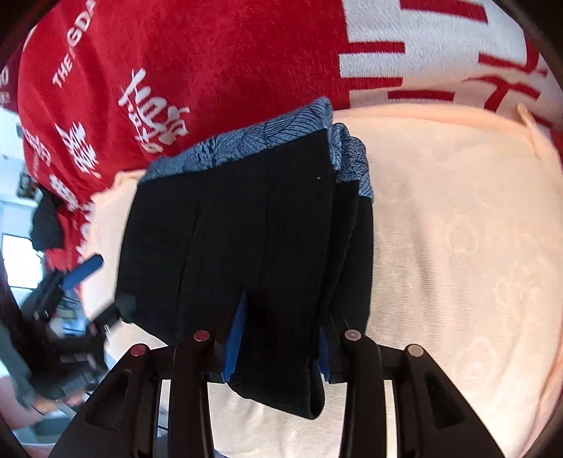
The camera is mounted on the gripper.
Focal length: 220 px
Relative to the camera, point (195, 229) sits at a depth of 16 cm.
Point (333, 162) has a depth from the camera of 12 cm.
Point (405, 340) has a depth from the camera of 12 cm.
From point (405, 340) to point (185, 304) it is 17 cm.
